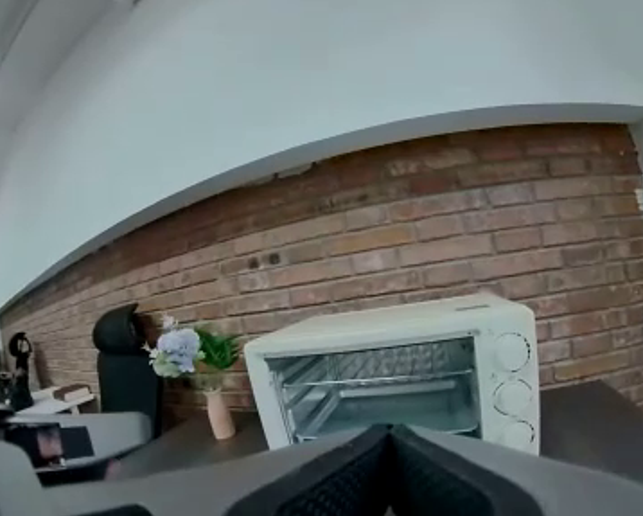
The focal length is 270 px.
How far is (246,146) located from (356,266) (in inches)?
16.33

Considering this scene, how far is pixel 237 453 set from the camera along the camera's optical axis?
537 millimetres

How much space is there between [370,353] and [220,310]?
51.8 cm

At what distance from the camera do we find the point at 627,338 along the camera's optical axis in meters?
0.392

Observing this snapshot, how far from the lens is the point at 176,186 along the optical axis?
78.3 centimetres

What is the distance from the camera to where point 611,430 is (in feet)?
0.777

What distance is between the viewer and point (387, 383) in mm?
568

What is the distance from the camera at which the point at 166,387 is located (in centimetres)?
96.0

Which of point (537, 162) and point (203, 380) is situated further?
point (203, 380)

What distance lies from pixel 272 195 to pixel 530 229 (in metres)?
0.709

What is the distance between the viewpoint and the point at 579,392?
0.393m

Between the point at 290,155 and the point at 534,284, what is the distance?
680mm

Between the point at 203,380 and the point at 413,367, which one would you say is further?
the point at 203,380

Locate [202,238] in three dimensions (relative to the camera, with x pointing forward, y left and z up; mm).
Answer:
(911, 397, 69)

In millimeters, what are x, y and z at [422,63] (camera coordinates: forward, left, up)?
(532, -205, 452)

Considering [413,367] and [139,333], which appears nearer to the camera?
[413,367]

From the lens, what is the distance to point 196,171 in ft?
2.472
